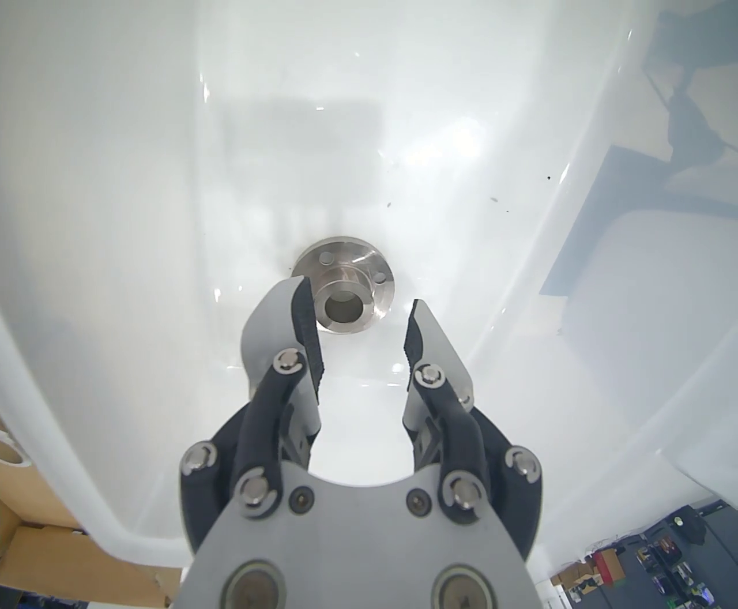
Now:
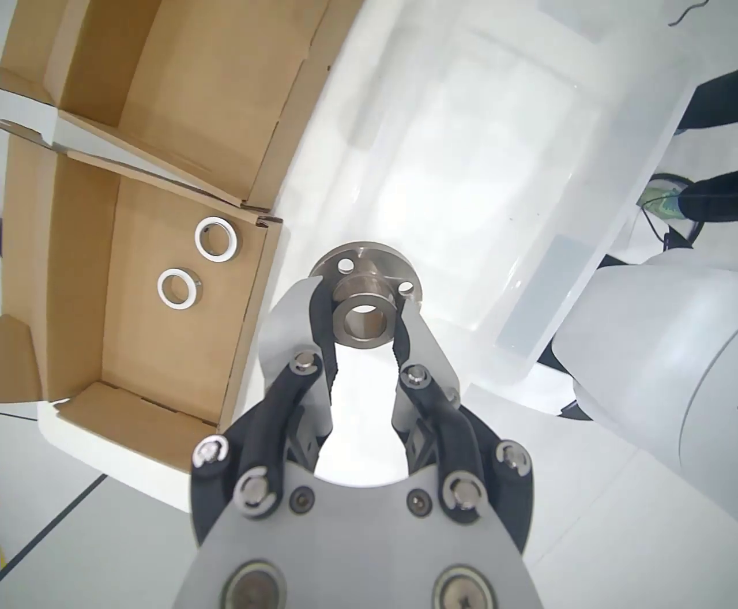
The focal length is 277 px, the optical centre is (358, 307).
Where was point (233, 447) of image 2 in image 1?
on the gripper
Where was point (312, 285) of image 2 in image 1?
moved
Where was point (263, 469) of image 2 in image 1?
on the gripper
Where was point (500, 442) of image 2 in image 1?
on the gripper
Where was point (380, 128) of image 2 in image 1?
[137, 71]
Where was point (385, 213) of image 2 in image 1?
[239, 257]
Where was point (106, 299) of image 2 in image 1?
out of view
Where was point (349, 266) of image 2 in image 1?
moved
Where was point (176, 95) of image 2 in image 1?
out of view
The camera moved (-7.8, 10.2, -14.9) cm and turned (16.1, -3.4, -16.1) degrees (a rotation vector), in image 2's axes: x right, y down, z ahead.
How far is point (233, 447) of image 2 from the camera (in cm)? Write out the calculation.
In image 1: it moves with the camera, so can't triangulate
Estimated depth ≈ 7.6 cm
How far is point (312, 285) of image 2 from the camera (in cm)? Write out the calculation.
In image 1: it moved, so can't triangulate
Estimated depth ≈ 11.3 cm
